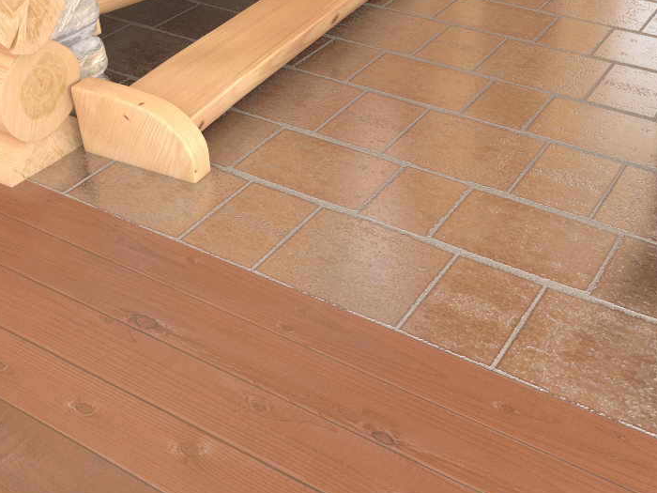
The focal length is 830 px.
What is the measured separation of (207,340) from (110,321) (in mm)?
305

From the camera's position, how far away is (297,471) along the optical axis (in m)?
2.01

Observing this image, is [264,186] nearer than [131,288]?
No

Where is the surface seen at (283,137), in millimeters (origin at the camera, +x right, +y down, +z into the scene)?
(-173, -424, 3263)

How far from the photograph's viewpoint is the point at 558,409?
214 cm

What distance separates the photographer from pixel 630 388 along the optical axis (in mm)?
2198

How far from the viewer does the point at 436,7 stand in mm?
4289

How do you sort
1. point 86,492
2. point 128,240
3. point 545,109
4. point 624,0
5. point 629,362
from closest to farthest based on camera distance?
point 86,492, point 629,362, point 128,240, point 545,109, point 624,0

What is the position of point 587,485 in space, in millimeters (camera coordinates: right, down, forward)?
(618, 570, 1958)

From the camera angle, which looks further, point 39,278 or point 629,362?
point 39,278

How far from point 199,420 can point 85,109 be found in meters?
1.43

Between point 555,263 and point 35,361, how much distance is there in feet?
5.19

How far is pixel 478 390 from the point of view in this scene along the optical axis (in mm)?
2202

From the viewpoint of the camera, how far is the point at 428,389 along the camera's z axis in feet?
7.25

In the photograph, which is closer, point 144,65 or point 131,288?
point 131,288

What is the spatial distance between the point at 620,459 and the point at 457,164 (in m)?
1.38

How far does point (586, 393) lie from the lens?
86.1 inches

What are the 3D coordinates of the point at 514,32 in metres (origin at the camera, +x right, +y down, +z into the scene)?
(0.90, -1.04, 4.03)

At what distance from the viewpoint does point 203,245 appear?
8.93 ft

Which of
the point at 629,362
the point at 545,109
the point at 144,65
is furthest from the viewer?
the point at 144,65

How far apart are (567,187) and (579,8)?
169cm

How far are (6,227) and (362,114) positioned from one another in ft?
4.70

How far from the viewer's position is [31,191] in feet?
9.80
